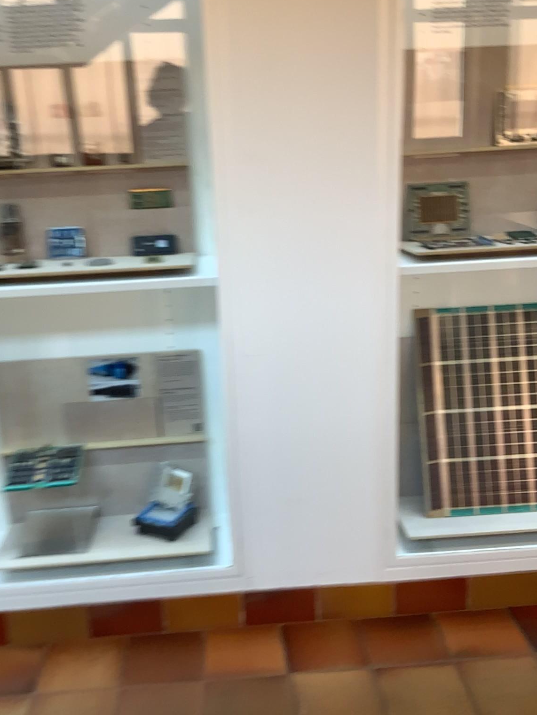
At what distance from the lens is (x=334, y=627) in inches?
96.7

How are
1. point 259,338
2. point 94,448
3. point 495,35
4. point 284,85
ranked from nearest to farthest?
point 284,85
point 259,338
point 495,35
point 94,448

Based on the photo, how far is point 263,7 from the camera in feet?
6.37

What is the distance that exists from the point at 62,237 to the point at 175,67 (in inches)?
25.1

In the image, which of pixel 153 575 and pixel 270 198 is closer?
pixel 270 198

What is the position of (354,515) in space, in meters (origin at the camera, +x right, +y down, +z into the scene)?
(0.27, 0.50, 2.42)

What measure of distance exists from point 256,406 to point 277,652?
0.76 metres

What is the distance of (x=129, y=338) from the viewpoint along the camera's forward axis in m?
2.56

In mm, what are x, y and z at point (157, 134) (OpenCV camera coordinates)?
(-343, -690, 2304)

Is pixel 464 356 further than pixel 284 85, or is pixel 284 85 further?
pixel 464 356

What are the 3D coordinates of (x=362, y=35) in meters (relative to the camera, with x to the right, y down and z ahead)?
(0.25, -0.85, 1.98)

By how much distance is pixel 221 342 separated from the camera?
7.31ft

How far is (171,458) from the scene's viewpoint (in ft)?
8.85

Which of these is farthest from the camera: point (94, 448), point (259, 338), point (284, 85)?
point (94, 448)

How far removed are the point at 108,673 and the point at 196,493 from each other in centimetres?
68

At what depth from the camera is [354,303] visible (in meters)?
2.21

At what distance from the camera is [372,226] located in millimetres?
2163

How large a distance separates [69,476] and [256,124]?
139cm

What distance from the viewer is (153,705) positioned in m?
2.16

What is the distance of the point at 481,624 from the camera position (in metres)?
2.46

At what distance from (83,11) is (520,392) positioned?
190cm

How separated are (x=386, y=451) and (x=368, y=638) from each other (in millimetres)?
579
